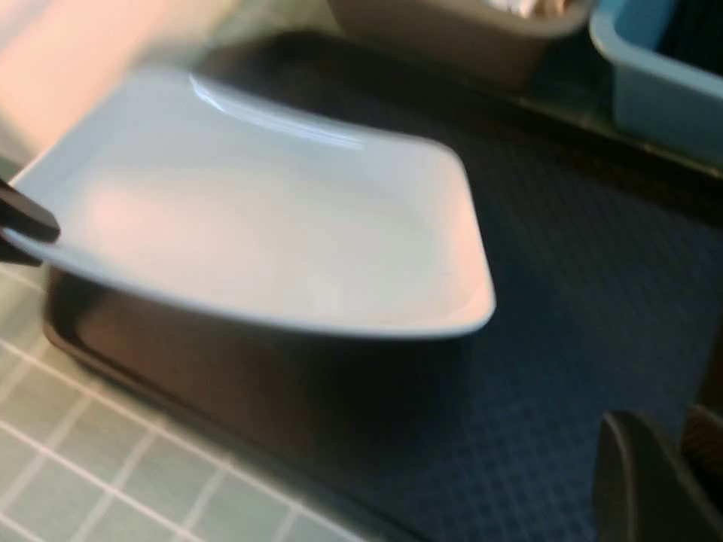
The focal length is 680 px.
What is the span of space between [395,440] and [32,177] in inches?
8.90

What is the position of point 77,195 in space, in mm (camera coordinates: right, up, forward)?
(-129, 35, 327)

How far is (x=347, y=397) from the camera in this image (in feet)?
1.321

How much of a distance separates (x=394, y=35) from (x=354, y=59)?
1.42 inches

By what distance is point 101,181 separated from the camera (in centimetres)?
34.1

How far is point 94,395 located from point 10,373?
2.22 inches

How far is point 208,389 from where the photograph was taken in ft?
1.358

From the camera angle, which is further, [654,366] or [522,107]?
[522,107]

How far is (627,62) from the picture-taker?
1.335 feet

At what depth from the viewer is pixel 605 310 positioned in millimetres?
414

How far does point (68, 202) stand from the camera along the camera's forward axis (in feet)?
1.053

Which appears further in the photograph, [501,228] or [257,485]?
[501,228]

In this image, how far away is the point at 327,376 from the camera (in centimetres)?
41.0

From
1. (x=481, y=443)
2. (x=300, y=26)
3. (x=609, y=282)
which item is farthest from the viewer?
(x=300, y=26)

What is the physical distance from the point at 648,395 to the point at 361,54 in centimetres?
32.7

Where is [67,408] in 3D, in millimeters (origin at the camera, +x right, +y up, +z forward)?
(-173, -82, 420)

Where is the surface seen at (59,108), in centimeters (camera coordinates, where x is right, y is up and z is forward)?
(-19.4, 10.5, 46.4)

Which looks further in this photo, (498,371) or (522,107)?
(522,107)

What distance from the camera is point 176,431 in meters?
0.406

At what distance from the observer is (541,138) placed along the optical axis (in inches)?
19.18

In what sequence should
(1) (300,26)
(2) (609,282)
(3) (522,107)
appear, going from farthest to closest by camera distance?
1. (1) (300,26)
2. (3) (522,107)
3. (2) (609,282)

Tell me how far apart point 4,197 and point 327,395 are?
0.647 ft

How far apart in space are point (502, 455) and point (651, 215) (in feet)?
0.640
